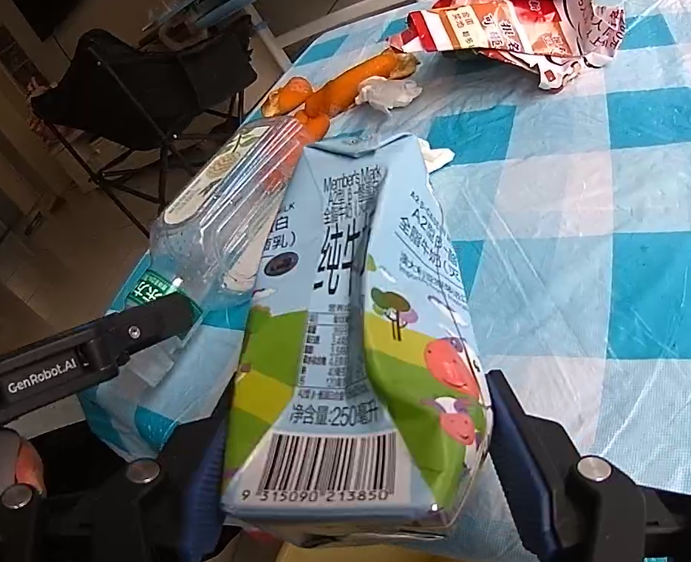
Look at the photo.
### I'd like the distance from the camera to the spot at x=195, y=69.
Looks like 101.4 cm.

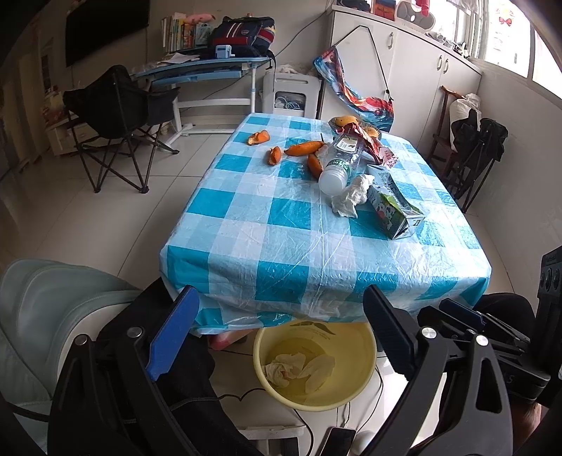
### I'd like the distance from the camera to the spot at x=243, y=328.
Looks like 28.9 cm.

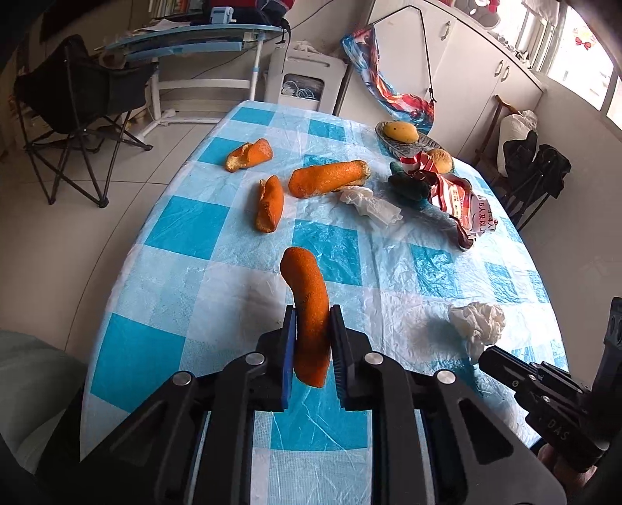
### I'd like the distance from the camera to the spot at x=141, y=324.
Looks like 11.6 cm.

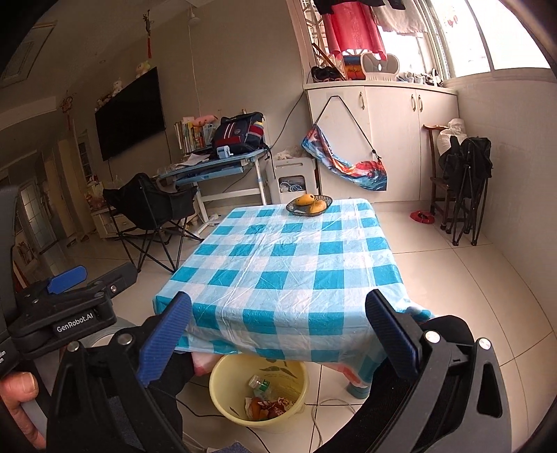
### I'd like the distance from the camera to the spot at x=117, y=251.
Looks like 179.3 cm.

